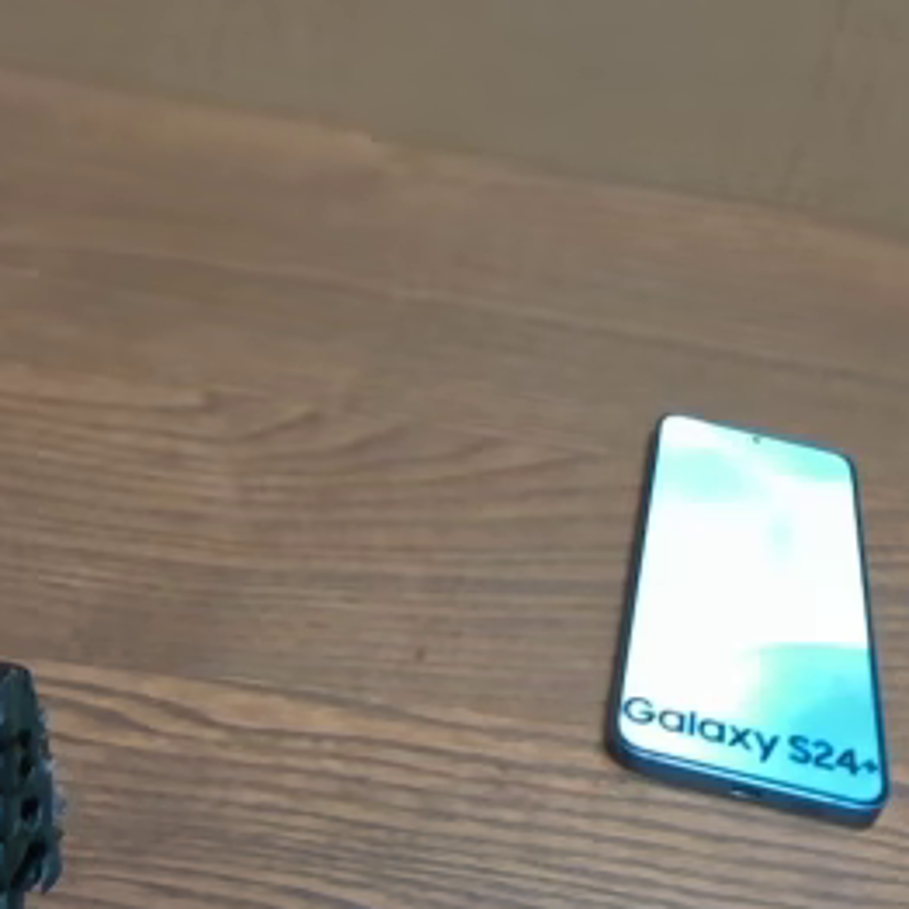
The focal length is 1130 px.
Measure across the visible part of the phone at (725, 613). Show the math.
Real span ≈ 7.4 cm
Edges: (630, 598), (874, 637)
Span in the image = √((874 - 630)² + (637 - 598)²) = 247 px
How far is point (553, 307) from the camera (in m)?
0.485
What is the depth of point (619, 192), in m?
0.597
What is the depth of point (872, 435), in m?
0.452
